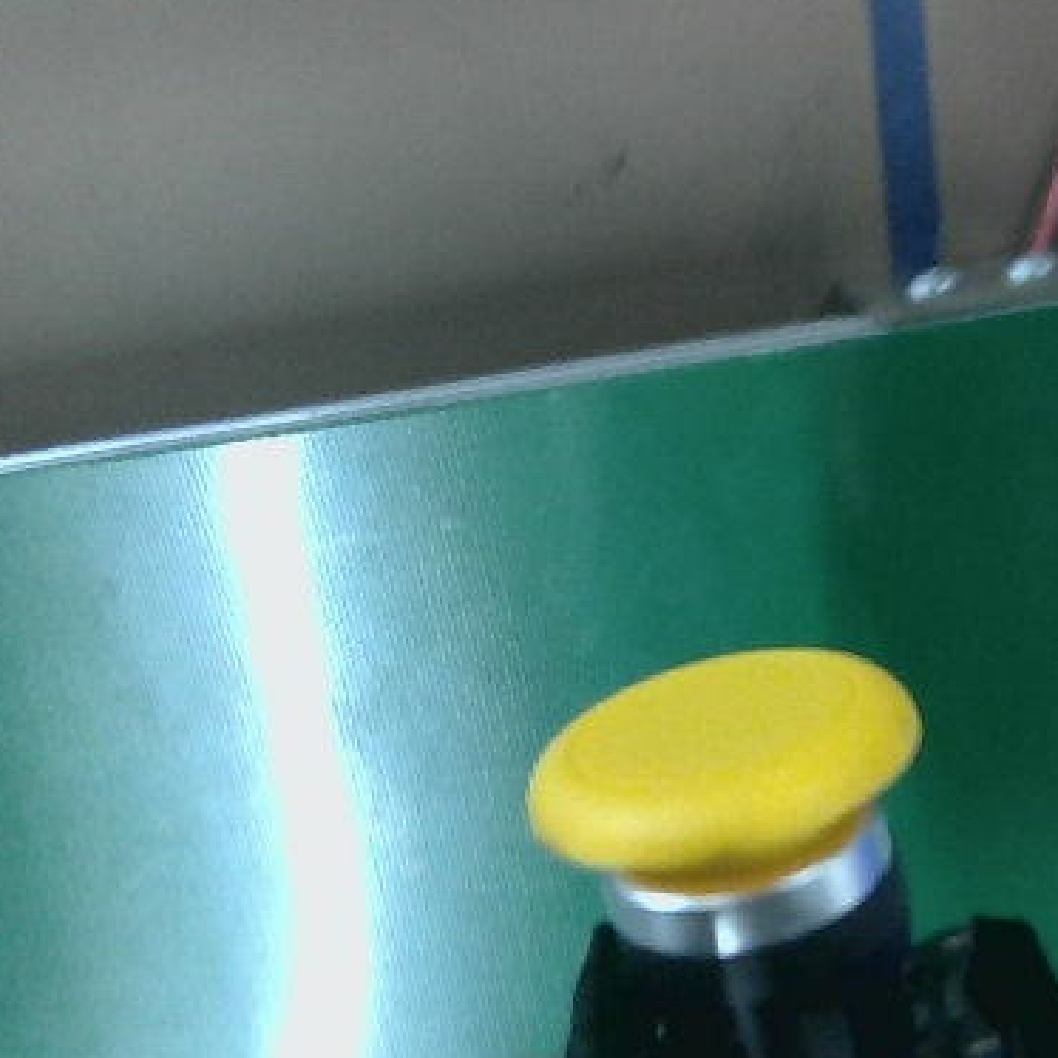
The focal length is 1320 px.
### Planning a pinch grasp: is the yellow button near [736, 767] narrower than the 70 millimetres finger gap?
yes

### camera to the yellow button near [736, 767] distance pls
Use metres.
The range from the camera to the yellow button near [736, 767] is 0.143 metres.

